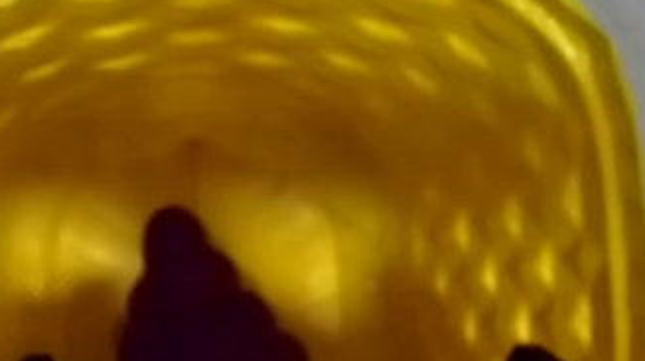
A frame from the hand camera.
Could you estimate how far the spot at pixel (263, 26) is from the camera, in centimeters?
19.9 centimeters or so.
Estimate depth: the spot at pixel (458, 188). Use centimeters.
21.9 centimeters, roughly.
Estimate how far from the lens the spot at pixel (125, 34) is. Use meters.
Roughly 0.189 meters from the viewpoint.
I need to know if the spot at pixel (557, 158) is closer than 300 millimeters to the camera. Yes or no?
yes
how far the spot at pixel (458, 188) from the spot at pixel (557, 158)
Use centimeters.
About 4.0 centimeters apart.
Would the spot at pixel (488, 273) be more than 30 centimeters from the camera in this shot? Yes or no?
no
